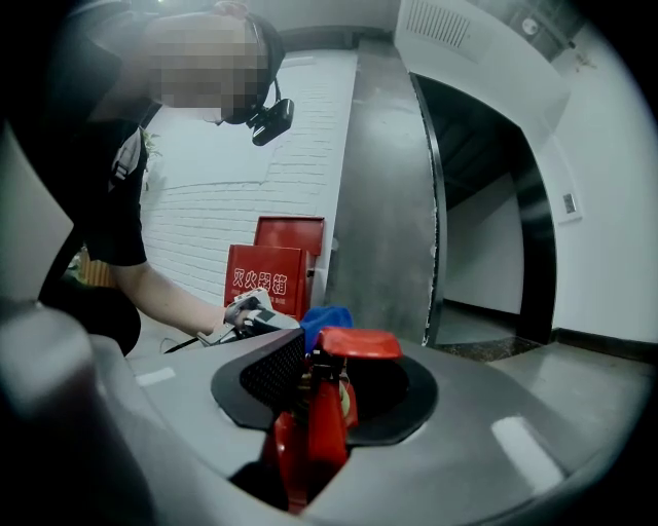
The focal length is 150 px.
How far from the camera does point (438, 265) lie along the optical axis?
0.716m

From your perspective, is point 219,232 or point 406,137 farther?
point 219,232

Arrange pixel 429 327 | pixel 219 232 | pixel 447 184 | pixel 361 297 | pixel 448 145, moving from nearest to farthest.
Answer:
pixel 361 297 < pixel 429 327 < pixel 219 232 < pixel 448 145 < pixel 447 184

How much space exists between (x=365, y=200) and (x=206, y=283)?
39.69 inches

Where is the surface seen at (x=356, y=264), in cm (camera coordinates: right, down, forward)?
(9.6, 2.8, 53.7)

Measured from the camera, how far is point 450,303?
10.182 ft

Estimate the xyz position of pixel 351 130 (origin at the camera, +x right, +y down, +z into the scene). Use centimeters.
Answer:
(10.2, -57.3, 59.2)

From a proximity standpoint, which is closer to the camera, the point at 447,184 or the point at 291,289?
the point at 291,289

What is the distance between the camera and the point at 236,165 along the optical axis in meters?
0.864

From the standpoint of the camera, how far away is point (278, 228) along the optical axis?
0.791 metres

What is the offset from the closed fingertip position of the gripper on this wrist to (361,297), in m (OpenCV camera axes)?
(0.120, 0.089, 0.418)

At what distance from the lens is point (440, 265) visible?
71.5cm

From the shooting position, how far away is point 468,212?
282.2 cm

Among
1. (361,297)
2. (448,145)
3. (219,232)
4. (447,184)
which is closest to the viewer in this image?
(361,297)

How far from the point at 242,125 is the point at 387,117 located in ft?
3.461

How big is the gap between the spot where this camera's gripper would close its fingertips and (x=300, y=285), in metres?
0.452

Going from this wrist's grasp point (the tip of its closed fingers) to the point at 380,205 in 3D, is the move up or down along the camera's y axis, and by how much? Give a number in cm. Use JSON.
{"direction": "up", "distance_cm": 24.2}

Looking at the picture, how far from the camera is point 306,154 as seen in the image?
2.735ft

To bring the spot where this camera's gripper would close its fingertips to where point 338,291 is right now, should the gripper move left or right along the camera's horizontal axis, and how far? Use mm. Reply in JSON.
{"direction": "right", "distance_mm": 42}

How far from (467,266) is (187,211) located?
178.18 inches

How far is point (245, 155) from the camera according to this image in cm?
86.6

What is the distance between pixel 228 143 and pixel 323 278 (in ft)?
3.950

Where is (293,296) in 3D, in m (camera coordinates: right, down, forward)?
(-0.127, 0.144, 0.542)

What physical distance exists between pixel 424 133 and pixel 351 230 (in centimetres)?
65.1

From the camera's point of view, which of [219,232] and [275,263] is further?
[219,232]

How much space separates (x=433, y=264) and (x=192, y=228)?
1.377 meters

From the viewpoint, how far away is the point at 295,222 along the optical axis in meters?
0.785
